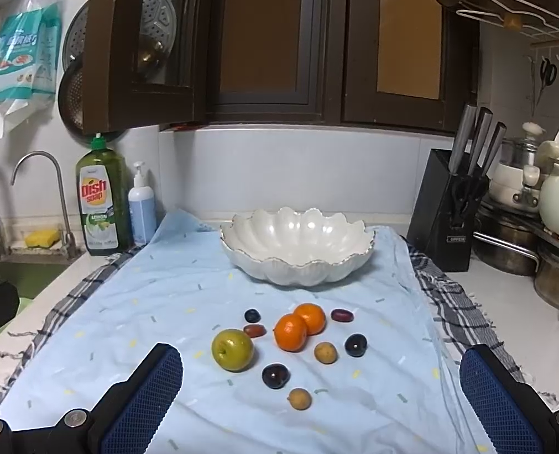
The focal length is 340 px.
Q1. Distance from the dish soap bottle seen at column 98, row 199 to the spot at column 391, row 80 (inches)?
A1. 28 in

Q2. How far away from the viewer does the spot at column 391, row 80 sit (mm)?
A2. 742 mm

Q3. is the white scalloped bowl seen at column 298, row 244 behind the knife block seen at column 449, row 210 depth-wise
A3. Yep

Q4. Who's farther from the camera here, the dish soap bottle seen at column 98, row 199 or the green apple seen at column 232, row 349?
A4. The dish soap bottle

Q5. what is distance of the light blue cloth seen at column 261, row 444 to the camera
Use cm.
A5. 26 cm

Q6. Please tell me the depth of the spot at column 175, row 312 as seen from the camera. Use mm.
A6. 476 mm

